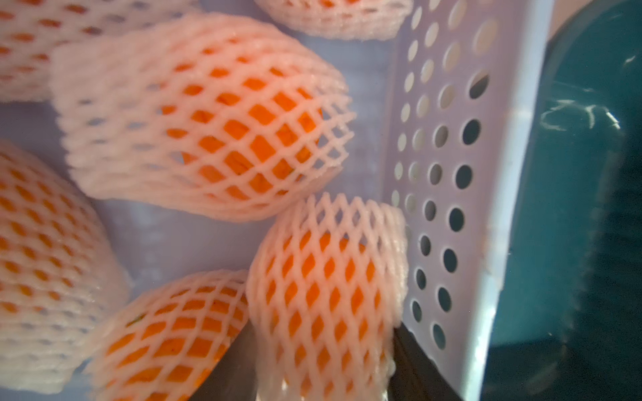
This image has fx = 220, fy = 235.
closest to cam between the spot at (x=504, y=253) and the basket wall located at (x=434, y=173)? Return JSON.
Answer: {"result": "spot at (x=504, y=253)"}
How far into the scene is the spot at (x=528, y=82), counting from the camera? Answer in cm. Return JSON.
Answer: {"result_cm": 6.4}
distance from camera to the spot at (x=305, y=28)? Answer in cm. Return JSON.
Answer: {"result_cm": 10.2}
